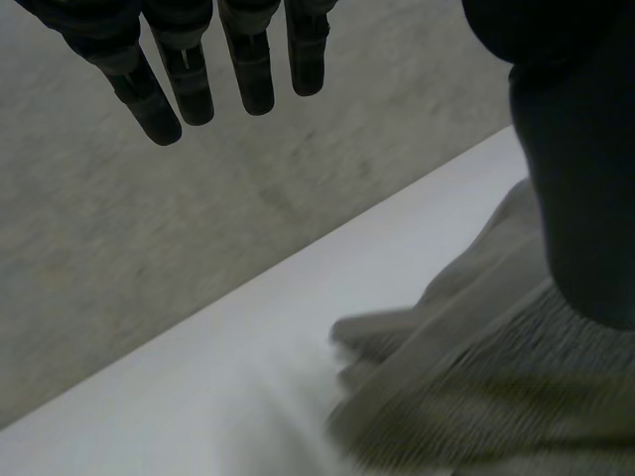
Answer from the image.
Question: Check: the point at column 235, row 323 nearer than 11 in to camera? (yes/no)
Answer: No

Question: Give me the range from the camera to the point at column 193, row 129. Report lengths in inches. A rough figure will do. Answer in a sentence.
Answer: Its depth is about 23 in.

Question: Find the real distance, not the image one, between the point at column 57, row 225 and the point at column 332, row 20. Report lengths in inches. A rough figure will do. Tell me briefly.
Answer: Best guess: 22 in.

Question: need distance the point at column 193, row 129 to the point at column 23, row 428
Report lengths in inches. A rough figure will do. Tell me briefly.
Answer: Close to 18 in.

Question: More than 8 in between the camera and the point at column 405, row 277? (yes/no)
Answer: Yes

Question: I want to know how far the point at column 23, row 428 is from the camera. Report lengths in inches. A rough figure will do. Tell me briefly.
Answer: 20 in, roughly.

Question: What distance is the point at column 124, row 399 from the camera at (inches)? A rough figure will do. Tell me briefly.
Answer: 18 in from the camera.

